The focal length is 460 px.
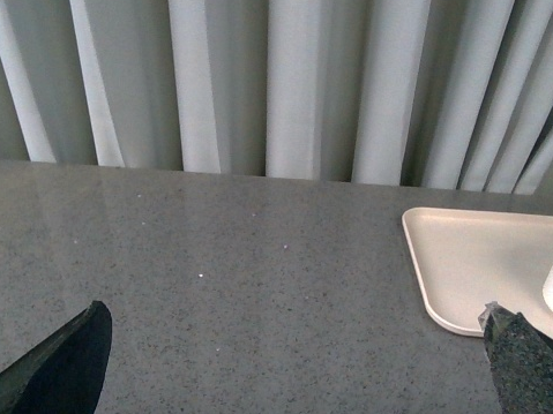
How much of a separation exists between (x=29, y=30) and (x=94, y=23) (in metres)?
0.112

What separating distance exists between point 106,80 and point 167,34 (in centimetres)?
10.6

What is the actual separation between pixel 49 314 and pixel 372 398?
0.310 m

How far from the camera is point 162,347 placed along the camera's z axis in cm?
40.3

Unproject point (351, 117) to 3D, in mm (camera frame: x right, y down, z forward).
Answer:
(110, -133, 693)

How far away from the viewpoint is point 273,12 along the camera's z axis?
592 mm

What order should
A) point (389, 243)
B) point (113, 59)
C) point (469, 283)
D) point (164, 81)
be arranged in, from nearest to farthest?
point (469, 283) → point (389, 243) → point (113, 59) → point (164, 81)

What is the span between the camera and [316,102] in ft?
2.115

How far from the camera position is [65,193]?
0.656 meters

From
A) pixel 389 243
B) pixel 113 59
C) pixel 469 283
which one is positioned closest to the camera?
pixel 469 283

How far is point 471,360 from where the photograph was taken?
1.336 feet

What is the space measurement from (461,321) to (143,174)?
0.500 meters

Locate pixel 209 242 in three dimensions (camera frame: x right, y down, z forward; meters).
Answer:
(-0.081, 0.044, 0.555)

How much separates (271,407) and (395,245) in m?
0.280

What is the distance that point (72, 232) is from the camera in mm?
563

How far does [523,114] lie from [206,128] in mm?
438

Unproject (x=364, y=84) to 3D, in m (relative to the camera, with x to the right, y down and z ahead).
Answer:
(0.120, -0.168, 0.648)

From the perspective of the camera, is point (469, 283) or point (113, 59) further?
point (113, 59)

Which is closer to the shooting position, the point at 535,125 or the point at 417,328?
the point at 417,328

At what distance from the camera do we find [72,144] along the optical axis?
2.441 feet

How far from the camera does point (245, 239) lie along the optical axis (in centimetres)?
56.4

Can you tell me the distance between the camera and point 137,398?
35.4cm

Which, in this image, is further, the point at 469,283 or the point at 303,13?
the point at 303,13
